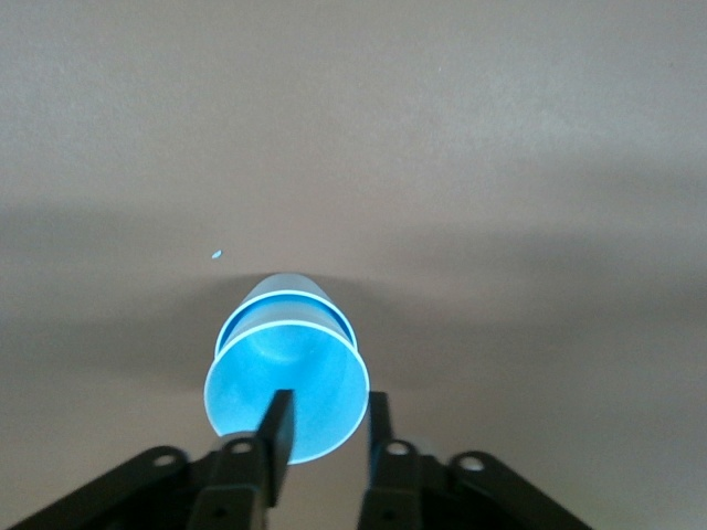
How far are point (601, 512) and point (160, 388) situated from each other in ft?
1.340

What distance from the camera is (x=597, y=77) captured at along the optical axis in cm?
30.1

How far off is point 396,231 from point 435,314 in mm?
72

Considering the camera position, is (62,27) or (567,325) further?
(567,325)

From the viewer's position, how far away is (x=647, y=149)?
0.319 meters

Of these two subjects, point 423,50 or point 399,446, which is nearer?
point 399,446

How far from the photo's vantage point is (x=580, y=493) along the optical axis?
389 millimetres

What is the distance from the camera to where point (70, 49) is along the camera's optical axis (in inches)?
9.88

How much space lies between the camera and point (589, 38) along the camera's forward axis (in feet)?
0.963

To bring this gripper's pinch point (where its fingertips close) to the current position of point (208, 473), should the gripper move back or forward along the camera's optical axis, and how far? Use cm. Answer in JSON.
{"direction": "back", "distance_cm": 5.1}

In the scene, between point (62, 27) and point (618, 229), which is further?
point (618, 229)

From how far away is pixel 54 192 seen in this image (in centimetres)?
26.7

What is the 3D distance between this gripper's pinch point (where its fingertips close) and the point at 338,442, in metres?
0.038

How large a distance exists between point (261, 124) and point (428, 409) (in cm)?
24.7

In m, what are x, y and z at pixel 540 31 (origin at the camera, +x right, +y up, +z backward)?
(0.125, 0.162, -0.288)

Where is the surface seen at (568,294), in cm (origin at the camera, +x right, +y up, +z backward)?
(16.8, -1.9, -33.8)

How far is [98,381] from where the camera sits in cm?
30.0

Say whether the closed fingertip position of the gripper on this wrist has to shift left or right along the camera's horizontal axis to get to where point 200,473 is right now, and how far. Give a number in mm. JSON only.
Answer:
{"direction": "left", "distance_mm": 32}

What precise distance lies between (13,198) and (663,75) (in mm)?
449

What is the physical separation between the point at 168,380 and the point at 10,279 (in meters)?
0.120

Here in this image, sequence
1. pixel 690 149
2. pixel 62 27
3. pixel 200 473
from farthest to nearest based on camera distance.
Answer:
1. pixel 690 149
2. pixel 62 27
3. pixel 200 473

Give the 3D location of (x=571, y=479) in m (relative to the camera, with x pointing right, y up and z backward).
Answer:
(0.194, -0.190, -0.383)

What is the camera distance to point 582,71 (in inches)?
11.74

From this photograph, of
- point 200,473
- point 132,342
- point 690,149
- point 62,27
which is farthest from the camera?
point 690,149

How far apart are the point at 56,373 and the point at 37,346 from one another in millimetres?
23

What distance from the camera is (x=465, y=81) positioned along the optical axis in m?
0.288

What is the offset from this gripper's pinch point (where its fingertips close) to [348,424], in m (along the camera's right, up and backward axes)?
(0.006, -0.010, -0.036)
